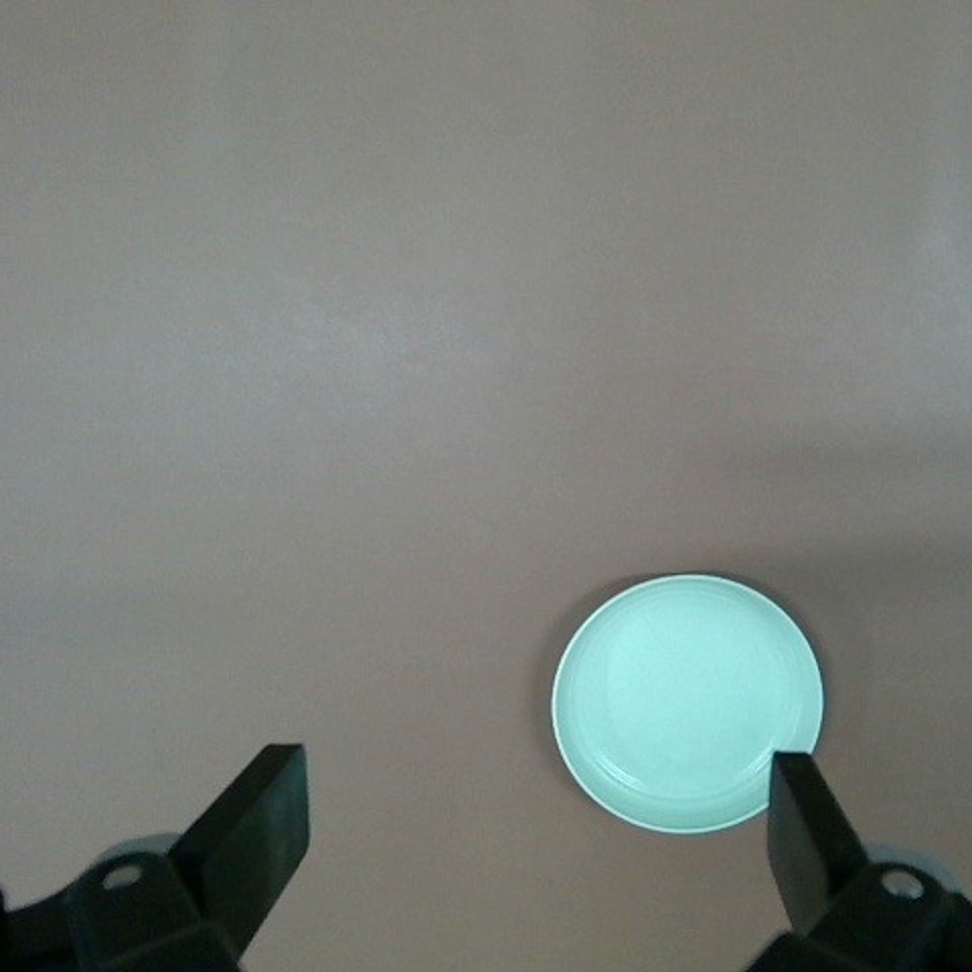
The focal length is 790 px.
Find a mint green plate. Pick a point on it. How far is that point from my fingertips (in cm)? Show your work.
Where the fingertips would meet: at (540, 791), depth ≈ 16.4 cm
Mint green plate: at (689, 677), depth ≈ 59.5 cm
Ahead = object depth - fingertip depth = 59.5 - 16.4 = 43.1 cm
Right of the fingertips ≈ 8.6 cm
Down from the fingertips ≈ 7.6 cm
Distance = √(ahead² + right² + down²) = √(43.1² + 8.6² + 7.6²) = 44.6 cm
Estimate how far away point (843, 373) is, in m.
0.573
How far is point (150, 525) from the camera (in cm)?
58.5
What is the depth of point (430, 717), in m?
0.604
